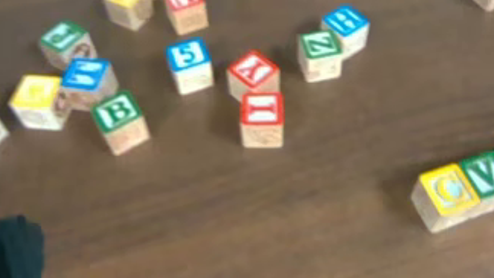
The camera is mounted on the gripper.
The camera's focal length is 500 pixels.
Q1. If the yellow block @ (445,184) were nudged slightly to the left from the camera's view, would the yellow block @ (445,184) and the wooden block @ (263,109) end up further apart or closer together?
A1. closer together

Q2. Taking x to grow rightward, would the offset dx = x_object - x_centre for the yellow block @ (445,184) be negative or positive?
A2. positive

